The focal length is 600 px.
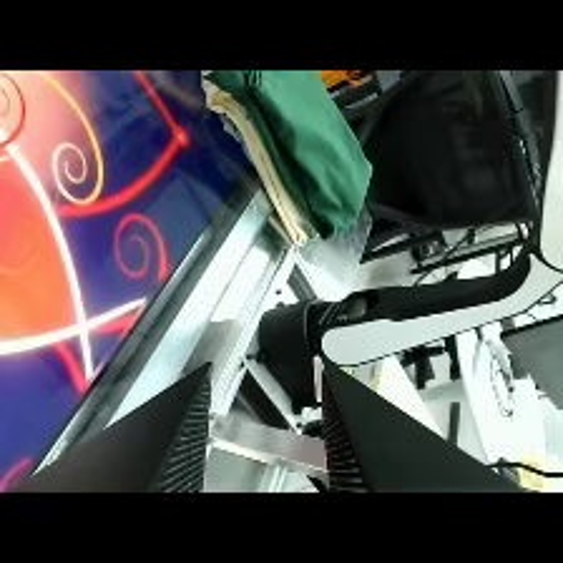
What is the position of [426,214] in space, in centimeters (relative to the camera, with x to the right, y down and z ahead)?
(45.0, -21.1, 166.1)

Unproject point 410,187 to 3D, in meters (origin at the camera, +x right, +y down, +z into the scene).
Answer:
(0.405, -0.284, 1.645)

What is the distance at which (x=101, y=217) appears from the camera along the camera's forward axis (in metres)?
0.626

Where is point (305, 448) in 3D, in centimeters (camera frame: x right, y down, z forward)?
(3.9, 14.2, 54.6)

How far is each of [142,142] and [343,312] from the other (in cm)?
31.4

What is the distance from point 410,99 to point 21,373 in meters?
1.310

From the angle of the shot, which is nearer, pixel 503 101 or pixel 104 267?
pixel 104 267

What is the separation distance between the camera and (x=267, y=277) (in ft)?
2.800

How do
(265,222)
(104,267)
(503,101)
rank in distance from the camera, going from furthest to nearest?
(503,101) > (265,222) > (104,267)

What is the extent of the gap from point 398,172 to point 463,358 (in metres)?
0.528

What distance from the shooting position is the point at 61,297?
0.563 metres

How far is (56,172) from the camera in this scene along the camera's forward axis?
588 mm

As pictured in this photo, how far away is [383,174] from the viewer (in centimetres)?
166.6

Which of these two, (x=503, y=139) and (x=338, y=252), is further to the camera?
(x=503, y=139)

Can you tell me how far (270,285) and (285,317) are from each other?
0.090 metres

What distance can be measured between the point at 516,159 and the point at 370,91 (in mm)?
525

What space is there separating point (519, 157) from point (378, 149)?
1.180ft

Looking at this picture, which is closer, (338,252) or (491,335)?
(338,252)

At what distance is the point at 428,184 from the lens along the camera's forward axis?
1620mm

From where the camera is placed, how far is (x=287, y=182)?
877 millimetres

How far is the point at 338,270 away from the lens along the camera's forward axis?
1.053m

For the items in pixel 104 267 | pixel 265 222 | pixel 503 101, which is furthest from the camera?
pixel 503 101

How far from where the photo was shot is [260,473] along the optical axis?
0.726 meters
